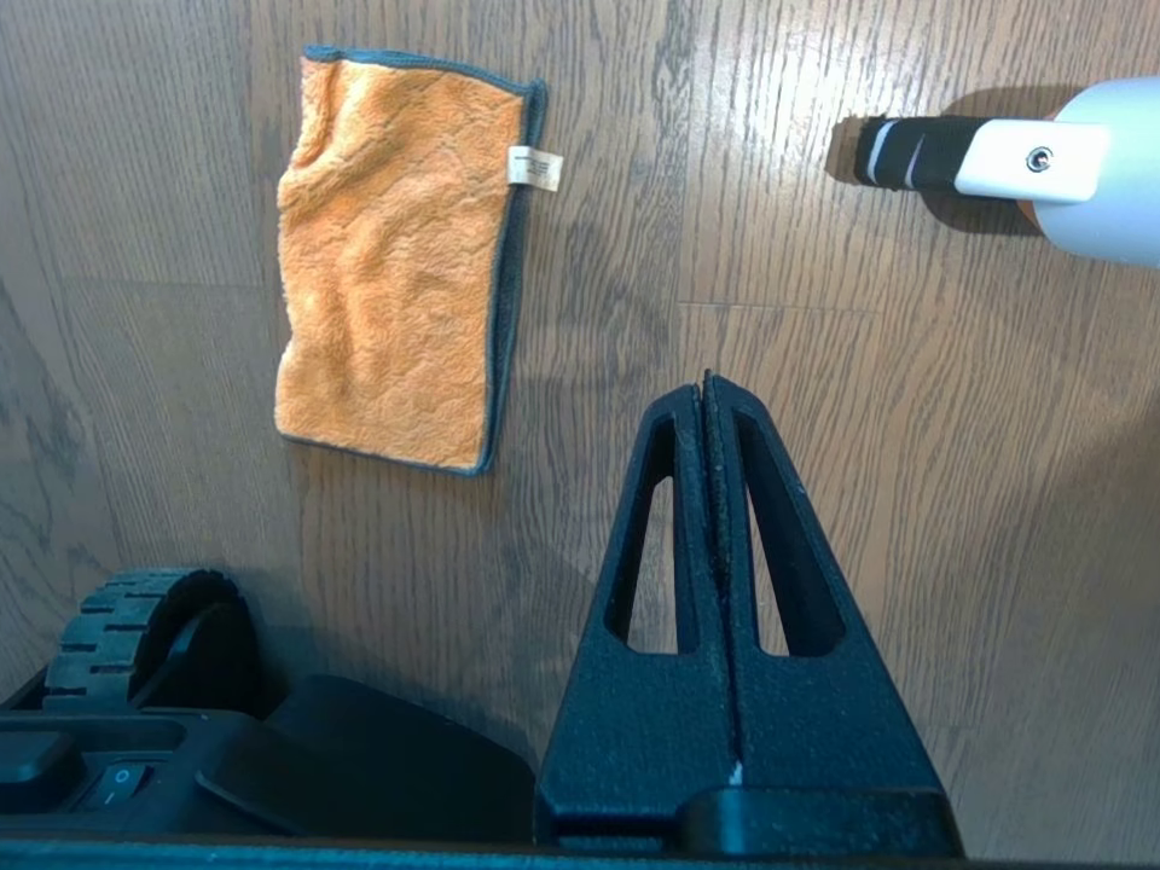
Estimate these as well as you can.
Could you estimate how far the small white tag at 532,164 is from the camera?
Maybe 17.2 inches.

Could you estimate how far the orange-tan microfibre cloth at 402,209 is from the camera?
Maybe 17.6 inches.

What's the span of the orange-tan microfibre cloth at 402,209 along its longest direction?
9.2 inches or so.

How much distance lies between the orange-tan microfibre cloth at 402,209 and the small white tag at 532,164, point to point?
About 3.1 inches apart.

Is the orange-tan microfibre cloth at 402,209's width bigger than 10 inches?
Nope.

